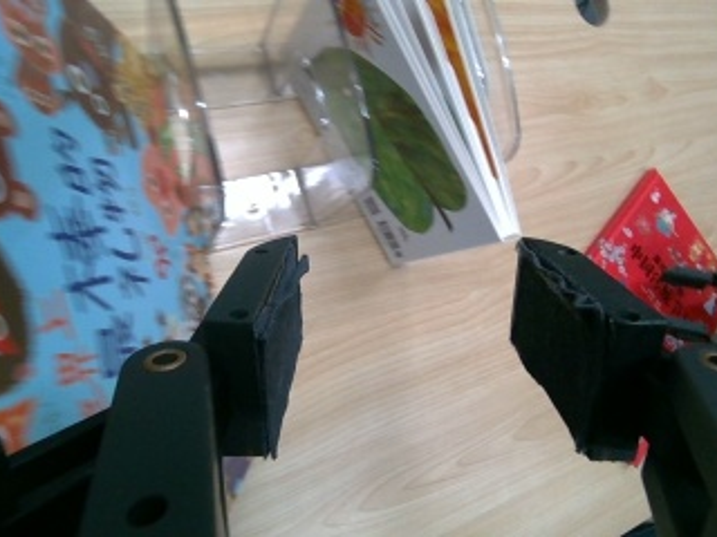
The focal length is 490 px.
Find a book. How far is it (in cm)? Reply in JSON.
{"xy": [435, 198], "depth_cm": 29.5}
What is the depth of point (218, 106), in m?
0.349
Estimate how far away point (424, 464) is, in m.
0.382
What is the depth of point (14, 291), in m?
0.134
